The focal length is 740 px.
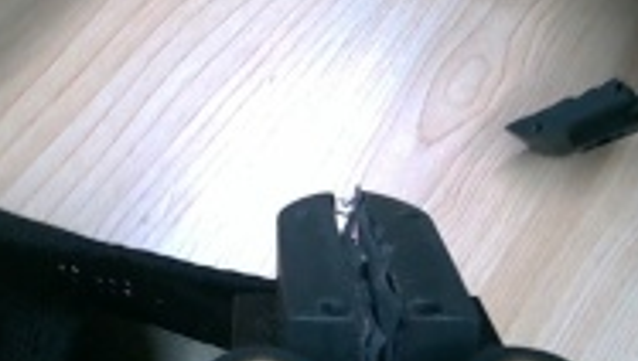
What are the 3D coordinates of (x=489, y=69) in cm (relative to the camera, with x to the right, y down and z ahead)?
(6.3, -4.1, 28.3)

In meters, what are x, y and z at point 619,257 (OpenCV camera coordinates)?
(0.100, 0.026, 0.255)

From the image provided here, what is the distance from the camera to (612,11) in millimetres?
299

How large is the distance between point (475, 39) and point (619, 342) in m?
0.122

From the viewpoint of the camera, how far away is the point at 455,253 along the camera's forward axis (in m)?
0.250

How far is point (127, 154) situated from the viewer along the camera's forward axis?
10.04 inches

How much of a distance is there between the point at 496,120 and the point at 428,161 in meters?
0.031

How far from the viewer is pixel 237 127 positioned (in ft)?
0.864

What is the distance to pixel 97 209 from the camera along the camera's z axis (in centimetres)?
24.5

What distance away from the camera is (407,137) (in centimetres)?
26.7

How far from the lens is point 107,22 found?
0.911 feet

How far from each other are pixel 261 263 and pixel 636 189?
0.135 meters

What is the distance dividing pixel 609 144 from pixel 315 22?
116 millimetres

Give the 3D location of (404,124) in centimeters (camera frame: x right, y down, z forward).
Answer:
(3.0, -2.0, 27.0)

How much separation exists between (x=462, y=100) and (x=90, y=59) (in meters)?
0.137

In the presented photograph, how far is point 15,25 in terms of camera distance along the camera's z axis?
0.274 metres

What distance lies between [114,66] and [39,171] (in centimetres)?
4.9

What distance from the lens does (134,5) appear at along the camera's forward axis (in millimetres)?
282
